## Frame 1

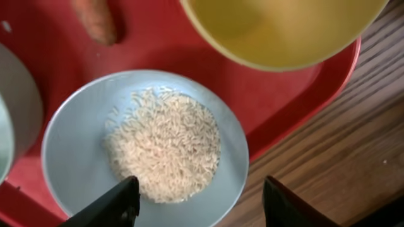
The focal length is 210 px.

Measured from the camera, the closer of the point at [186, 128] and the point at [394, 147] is the point at [186, 128].
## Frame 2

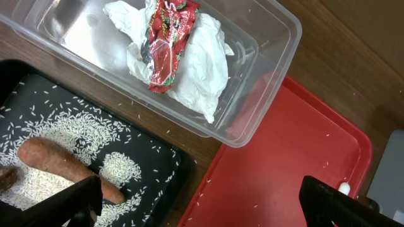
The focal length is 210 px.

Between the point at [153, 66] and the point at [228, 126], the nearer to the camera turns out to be the point at [153, 66].
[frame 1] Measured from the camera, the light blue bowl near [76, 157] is 138 millimeters away.
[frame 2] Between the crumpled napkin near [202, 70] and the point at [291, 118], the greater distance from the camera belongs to the point at [291, 118].
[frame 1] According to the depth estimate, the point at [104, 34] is 126 millimeters from the camera.
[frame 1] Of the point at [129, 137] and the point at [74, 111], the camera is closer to the point at [74, 111].
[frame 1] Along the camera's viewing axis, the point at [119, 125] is 152 millimeters out.
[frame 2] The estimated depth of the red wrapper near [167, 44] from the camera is 278 millimeters.
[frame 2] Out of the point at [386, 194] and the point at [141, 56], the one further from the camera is the point at [386, 194].
